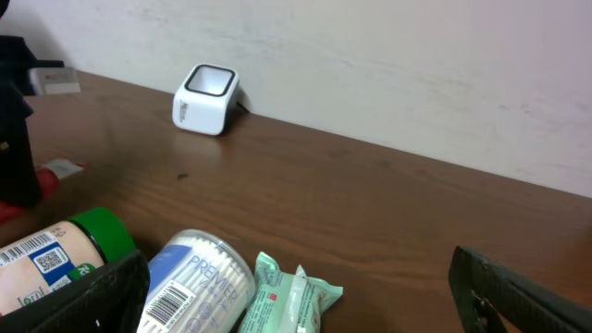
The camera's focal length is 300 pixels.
After turning the picture upside down, would the white cube scanner end up nearer the bottom edge than the mint wipes pack?
Answer:
yes
Which way should I slide the crop box to centre the cotton-swab tub at <202, 281>, right or left?
Answer:
left
If the arm must stay on the far side of the mint wipes pack from the white cube scanner, which side of the mint wipes pack should it be on, left or right?
Answer:
right
The white cube scanner would end up on which side, left or right, if the picture were turned through 180°?
Answer:
right
